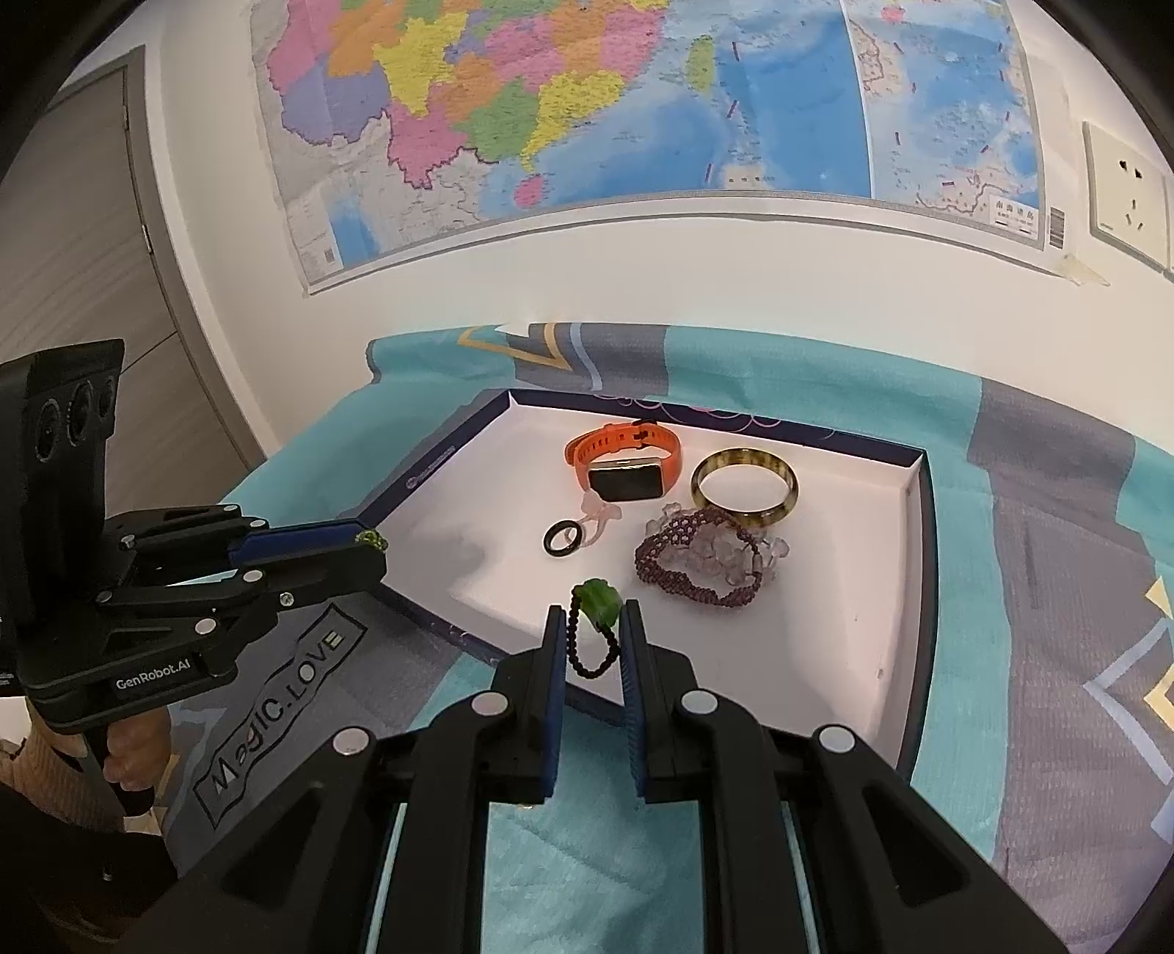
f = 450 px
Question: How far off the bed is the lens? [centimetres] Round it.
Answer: Roughly 17 centimeters.

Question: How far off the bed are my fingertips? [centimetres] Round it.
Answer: Roughly 6 centimeters.

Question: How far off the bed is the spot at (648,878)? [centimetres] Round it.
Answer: Roughly 0 centimeters.

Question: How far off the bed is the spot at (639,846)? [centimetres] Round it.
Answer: Roughly 0 centimeters.

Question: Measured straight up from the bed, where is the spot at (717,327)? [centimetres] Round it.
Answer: Roughly 4 centimeters.

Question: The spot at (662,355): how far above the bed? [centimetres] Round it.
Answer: Roughly 2 centimeters.

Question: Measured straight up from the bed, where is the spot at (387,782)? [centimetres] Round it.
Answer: Roughly 10 centimeters.

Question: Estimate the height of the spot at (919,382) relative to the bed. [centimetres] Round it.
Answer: Roughly 3 centimeters.

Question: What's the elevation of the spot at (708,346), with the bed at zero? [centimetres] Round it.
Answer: Roughly 3 centimeters.

